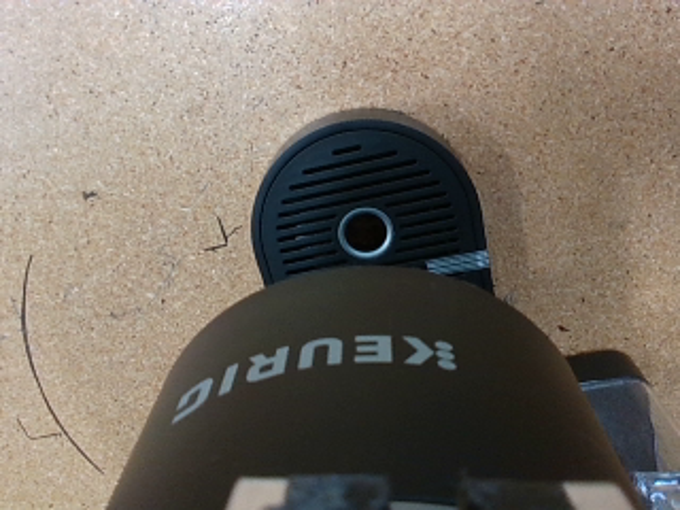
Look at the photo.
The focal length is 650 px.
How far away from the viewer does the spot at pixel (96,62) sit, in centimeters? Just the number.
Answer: 33.2
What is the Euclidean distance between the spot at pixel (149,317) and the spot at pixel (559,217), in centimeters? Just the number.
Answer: 24.5
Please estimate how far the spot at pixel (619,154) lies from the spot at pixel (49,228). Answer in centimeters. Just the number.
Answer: 31.4
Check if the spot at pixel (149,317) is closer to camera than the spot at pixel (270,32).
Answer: nope
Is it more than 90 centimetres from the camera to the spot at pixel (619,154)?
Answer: nope
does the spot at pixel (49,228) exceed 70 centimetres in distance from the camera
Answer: nope
